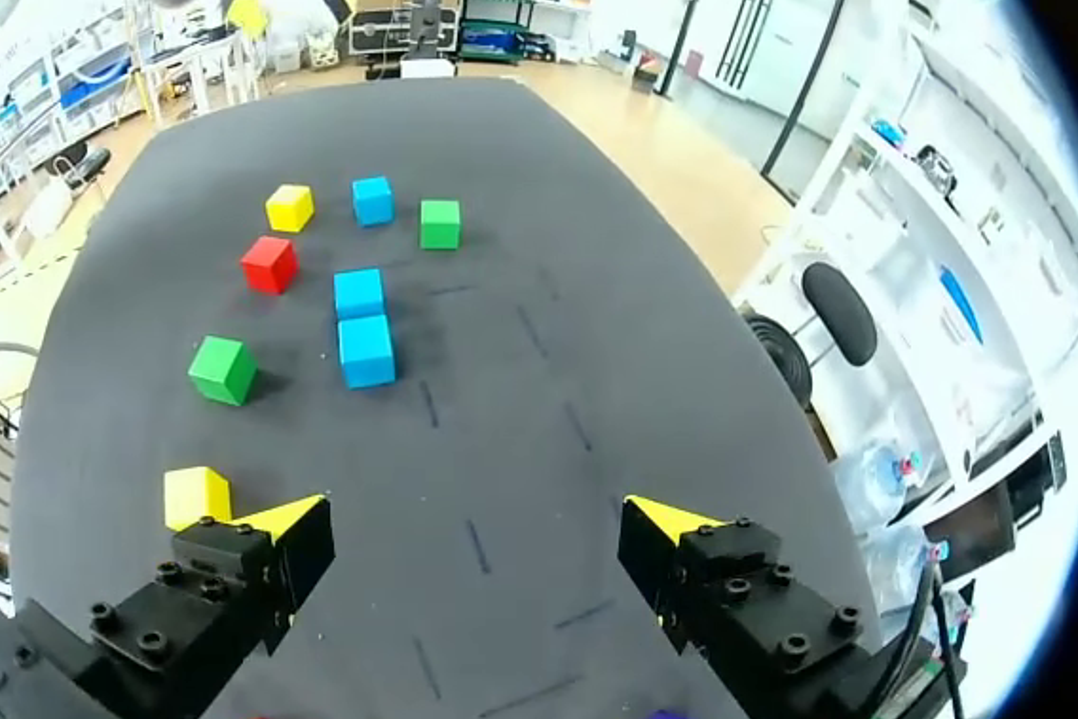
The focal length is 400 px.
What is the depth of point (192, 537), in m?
0.058
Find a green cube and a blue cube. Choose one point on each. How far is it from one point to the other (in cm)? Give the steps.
Green cube: pixel (223, 370), depth ≈ 19.6 cm
Blue cube: pixel (367, 348), depth ≈ 21.9 cm
Offset in the image plane ≈ 8.7 cm
Depth offset = 21.9 - 19.6 = 2.3 cm
Total distance = √(offset in the image plane² + depth offset²) = √(8.7² + 2.3²) = 9.0 cm
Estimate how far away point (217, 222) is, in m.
0.308
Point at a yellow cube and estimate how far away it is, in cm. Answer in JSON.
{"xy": [291, 205], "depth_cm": 28.6}
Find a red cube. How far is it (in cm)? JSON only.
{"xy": [270, 266], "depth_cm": 24.7}
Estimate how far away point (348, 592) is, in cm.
17.0
